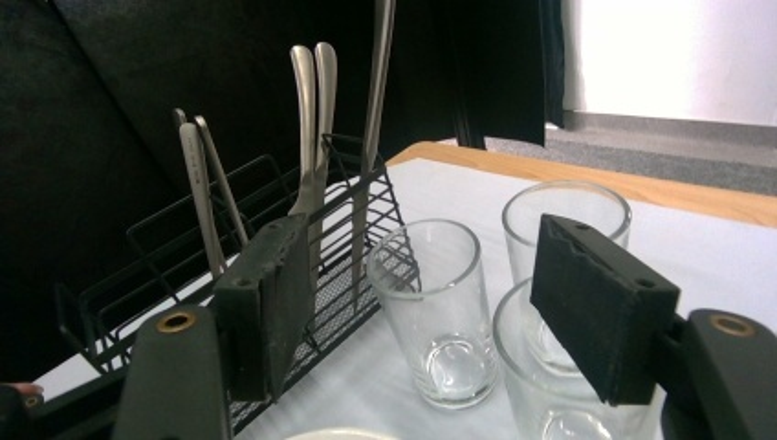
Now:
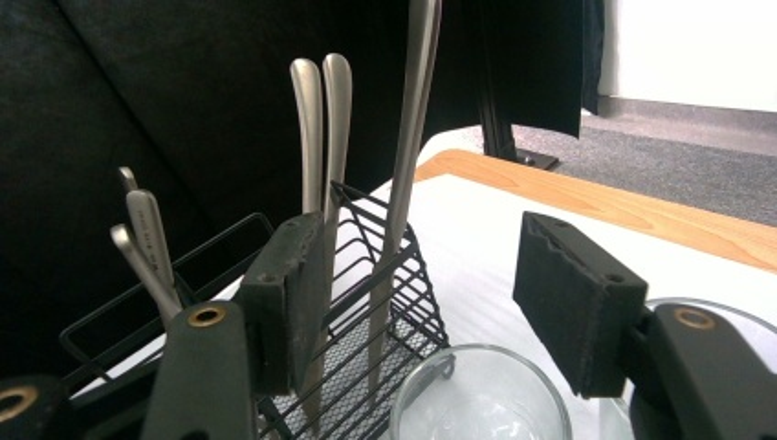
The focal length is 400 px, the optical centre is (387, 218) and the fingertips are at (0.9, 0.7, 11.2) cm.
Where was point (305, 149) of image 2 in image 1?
[302, 113]
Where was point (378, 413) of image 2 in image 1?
[360, 307]
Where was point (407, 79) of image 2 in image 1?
[374, 59]
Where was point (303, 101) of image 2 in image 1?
[299, 76]
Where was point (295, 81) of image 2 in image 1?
[294, 62]
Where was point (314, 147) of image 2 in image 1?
[309, 110]
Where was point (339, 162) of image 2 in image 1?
[328, 119]
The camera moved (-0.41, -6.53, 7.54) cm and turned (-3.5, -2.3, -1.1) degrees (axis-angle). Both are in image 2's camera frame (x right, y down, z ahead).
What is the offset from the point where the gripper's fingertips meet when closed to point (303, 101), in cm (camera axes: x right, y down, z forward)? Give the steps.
In image 1: (299, 76)
Lens distortion: small
With the camera's turn undone = (299, 76) rotated by (3.5, 2.3, 1.1) degrees = (317, 48)
Shift in y = 48 - 101 = -53 px
Pixels from centre = 48 - 218 = -170 px
Depth = (focal length * move down - pixels from centre * move ahead) / shift = (400 * (-6.53) - (-170) * 7.54) / (-53) = (-2612 - (-1281.8)) / (-53) = -1330.2 / (-53) = 25.1 cm
Right of the camera = (x - centre x) * depth / focal length = (303 - 387) * 25.1 / 400 = -5.3 cm
Down from the camera = (y - centre y) * depth / focal length = (101 - 218) * 25.1 / 400 = -7.3 cm
From the fingertips = (right, down, depth) - fingertips = (-5.3, -7.3, 25.1) - (0.9, 0.7, 11.2) = (-6.2, -8.0, 13.9) cm
If I closed now, would that point be between the fingertips? no
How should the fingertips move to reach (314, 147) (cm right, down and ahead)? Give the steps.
In image 1: (309, 110)
Lens distortion: small
With the camera's turn undone = (309, 110) rotated by (3.5, 2.3, 1.1) degrees = (327, 83)
Shift in y = 83 - 147 = -64 px
Pixels from centre = 83 - 218 = -135 px
Depth = (focal length * move down - pixels from centre * move ahead) / shift = (400 * (-6.53) - (-135) * 7.54) / (-64) = (-2612 - (-1017.9)) / (-64) = -1594.1 / (-64) = 24.9 cm
Right of the camera = (x - centre x) * depth / focal length = (314 - 387) * 24.9 / 400 = -4.5 cm
Down from the camera = (y - centre y) * depth / focal length = (147 - 218) * 24.9 / 400 = -4.4 cm
From the fingertips = (right, down, depth) - fingertips = (-4.5, -4.4, 24.9) - (0.9, 0.7, 11.2) = (-5.4, -5.1, 13.7) cm
If I closed now, would that point be between the fingertips? no
